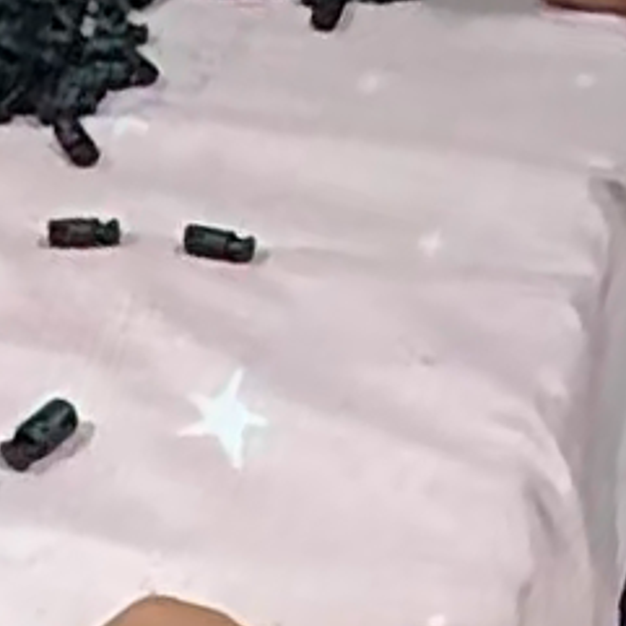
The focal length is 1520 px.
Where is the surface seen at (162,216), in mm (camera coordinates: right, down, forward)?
(-59, -37, 595)

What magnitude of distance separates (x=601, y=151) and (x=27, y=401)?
249 mm

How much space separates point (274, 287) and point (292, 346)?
0.041 m

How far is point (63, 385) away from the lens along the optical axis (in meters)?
0.515

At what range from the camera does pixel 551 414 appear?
19.34 inches

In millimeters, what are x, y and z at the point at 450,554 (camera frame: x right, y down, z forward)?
(40, 71, 441)

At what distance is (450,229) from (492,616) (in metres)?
0.190

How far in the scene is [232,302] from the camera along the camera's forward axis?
55.0 centimetres

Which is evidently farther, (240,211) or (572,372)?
(240,211)

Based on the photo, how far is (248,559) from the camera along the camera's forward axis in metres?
0.451

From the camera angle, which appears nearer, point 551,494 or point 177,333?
point 551,494

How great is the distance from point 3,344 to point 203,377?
7.7 cm

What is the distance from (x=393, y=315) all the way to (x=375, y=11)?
9.30 inches

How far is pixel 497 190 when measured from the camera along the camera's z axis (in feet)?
1.943

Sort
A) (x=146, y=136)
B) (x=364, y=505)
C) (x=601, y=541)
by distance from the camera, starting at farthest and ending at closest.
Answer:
(x=146, y=136) > (x=601, y=541) > (x=364, y=505)

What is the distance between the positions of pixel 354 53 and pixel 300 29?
0.130 ft

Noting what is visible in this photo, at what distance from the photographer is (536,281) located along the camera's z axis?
543mm

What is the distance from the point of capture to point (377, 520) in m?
0.454

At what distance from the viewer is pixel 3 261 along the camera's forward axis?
580 millimetres

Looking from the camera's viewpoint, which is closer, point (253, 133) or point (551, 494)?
point (551, 494)

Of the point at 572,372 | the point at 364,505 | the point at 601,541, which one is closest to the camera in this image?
the point at 364,505

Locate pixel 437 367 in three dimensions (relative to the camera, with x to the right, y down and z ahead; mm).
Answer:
(41, 18, 500)

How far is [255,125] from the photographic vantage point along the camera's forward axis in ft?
2.159
